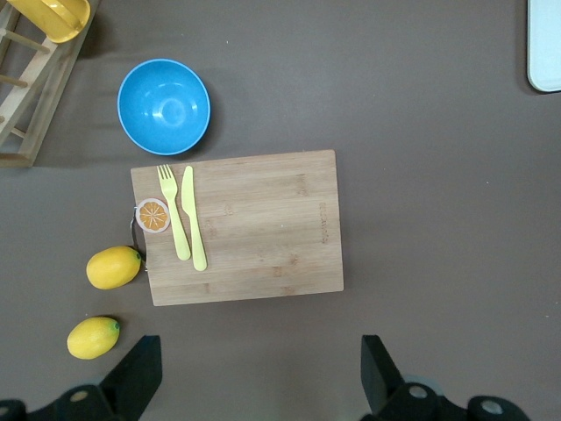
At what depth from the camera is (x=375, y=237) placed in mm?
576

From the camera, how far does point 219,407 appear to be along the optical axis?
0.63 metres

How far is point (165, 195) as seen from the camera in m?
0.55

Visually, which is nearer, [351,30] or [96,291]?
[351,30]

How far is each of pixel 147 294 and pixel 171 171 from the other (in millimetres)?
223

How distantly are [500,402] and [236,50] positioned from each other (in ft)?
1.80

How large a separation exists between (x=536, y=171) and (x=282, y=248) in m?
0.44

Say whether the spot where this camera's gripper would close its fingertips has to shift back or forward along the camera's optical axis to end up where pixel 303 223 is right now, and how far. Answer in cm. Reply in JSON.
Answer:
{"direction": "forward", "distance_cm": 39.6}

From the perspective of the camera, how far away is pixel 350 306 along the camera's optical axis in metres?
0.60

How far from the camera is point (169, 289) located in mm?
581

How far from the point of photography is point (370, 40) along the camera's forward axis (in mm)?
524

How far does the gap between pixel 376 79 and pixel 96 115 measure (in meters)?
0.45

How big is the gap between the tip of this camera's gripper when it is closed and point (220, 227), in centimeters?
41.1

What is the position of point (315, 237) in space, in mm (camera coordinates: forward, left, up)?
(564, -53, -38)

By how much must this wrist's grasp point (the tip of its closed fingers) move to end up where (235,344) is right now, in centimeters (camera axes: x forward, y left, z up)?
(44.5, 7.6, -17.1)

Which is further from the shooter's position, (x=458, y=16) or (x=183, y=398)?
(x=183, y=398)

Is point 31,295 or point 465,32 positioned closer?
point 465,32

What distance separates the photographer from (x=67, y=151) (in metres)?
0.55

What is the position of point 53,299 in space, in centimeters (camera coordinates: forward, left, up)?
(59.7, 40.7, -15.1)

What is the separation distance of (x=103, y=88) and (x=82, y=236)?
249 mm

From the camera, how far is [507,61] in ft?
1.74

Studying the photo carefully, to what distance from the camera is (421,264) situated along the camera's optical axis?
58.4 cm

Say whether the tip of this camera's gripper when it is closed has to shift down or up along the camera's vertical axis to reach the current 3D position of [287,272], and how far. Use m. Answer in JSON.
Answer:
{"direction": "down", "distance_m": 0.036}

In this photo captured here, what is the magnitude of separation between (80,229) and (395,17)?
618 millimetres

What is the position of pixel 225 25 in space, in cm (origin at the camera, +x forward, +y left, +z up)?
(52.1, 8.9, 29.1)
